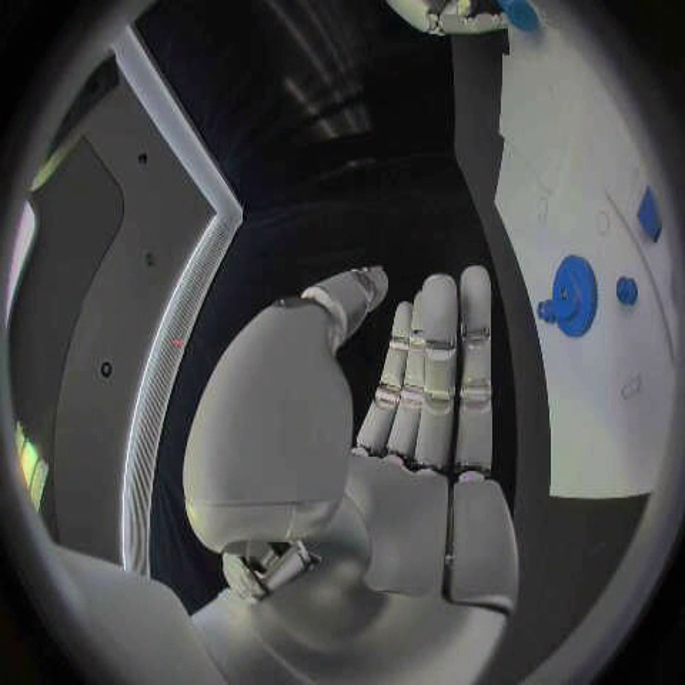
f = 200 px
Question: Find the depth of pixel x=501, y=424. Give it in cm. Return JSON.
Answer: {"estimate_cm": 25.0}

